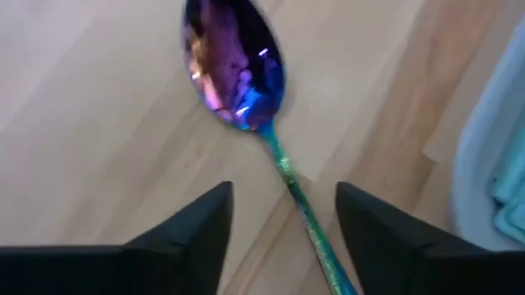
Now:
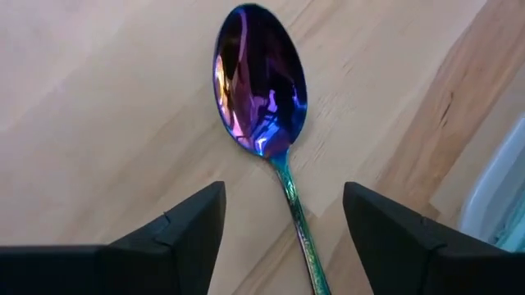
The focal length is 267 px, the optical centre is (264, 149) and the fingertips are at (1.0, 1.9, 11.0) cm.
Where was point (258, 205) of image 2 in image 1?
[251, 178]
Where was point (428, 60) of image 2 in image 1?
[404, 10]
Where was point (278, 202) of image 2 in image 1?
[271, 173]
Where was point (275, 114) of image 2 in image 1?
[251, 83]
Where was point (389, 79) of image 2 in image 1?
[366, 34]
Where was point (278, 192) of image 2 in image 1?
[270, 163]
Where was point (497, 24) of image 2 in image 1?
out of view
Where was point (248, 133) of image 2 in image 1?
[229, 107]
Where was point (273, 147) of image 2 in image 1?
[257, 118]
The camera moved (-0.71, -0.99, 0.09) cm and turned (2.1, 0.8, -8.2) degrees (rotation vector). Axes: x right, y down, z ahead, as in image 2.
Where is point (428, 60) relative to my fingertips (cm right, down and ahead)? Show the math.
In image 1: (404, 10)
Lens distortion: small
With the camera's turn undone = (404, 10) rotated by (-2.1, -0.8, 8.2) degrees = (414, 44)
Parallax in y = 44 - 60 = -16 px
Pixels from centre = 44 - 149 = -105 px
Depth = (focal length · move down - pixels from centre · move ahead) / parallax = (267 · (-0.99) - (-105) · 0.09) / (-16) = (-264.33 - (-9.45)) / (-16) = -254.88 / (-16) = 15.9 cm
Right of the camera ≈ 9.9 cm
Down from the camera ≈ -5.4 cm
Offset = (right, down, depth) - fingertips = (9.9, -5.4, 15.9) - (1.0, 1.9, 11.0) = (8.9, -7.3, 4.9) cm
Between the fingers? no
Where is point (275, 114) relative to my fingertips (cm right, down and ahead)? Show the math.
In image 1: (251, 83)
Lens distortion: small
With the camera's turn undone = (251, 83) rotated by (-2.1, -0.8, 8.2) degrees = (256, 92)
Parallax in y = 92 - 114 = -22 px
Pixels from centre = 92 - 149 = -57 px
Depth = (focal length · move down - pixels from centre · move ahead) / parallax = (267 · (-0.99) - (-57) · 0.09) / (-22) = (-264.33 - (-5.13)) / (-22) = -259.2 / (-22) = 11.8 cm
Right of the camera = (x - centre x) · depth / focal length = (275 - 264) · 11.8 / 267 = 0.5 cm
Down from the camera = (y - centre y) · depth / focal length = (114 - 149) · 11.8 / 267 = -1.5 cm
Offset = (right, down, depth) - fingertips = (0.5, -1.5, 11.8) - (1.0, 1.9, 11.0) = (-0.5, -3.4, 0.8) cm
Between the fingers? no
